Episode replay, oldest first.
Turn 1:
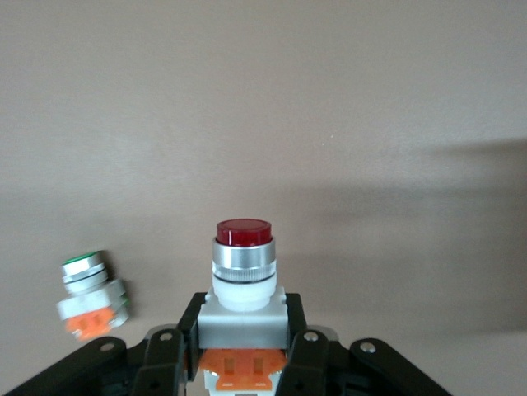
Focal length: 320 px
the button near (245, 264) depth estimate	129mm
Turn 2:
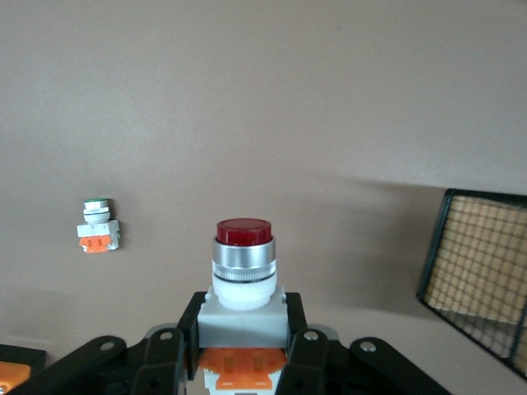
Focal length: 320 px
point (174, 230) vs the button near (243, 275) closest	The button near (243, 275)
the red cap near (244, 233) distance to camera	128mm
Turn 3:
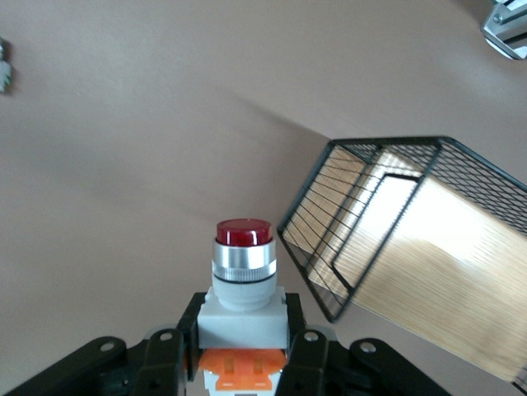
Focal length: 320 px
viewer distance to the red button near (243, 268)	131mm
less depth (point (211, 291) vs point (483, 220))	Point (211, 291)
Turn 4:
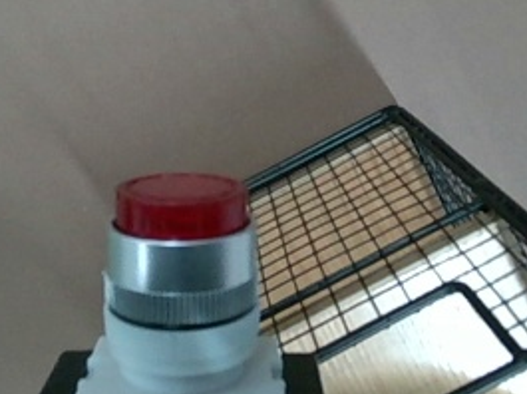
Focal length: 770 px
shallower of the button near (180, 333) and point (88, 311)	The button near (180, 333)
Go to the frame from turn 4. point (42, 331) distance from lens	479mm
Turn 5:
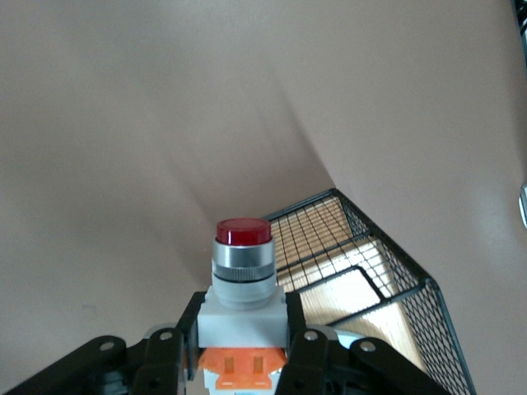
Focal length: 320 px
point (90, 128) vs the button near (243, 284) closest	The button near (243, 284)
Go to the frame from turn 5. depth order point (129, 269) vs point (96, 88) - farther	Point (129, 269)
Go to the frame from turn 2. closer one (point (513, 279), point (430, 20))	Point (513, 279)
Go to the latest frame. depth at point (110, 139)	410mm
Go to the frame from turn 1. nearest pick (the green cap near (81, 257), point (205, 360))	Point (205, 360)
